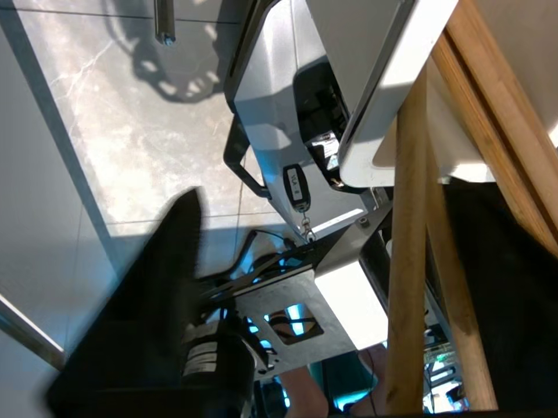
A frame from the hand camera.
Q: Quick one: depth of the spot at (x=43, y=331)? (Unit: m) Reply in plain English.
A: The distance between the lens and the spot at (x=43, y=331) is 0.563 m.
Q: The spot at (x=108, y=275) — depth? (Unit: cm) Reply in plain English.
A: The depth of the spot at (x=108, y=275) is 101.4 cm.
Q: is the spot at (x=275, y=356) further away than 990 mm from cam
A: No.
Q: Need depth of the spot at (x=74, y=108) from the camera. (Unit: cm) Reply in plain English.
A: Measured from the camera, the spot at (x=74, y=108) is 75.5 cm away.
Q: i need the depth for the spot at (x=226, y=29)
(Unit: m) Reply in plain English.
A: From where the picture was taken, the spot at (x=226, y=29) is about 0.669 m away.
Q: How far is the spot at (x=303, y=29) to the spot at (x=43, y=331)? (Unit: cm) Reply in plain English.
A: Taking depth into account, the spot at (x=303, y=29) and the spot at (x=43, y=331) are 56.3 cm apart.
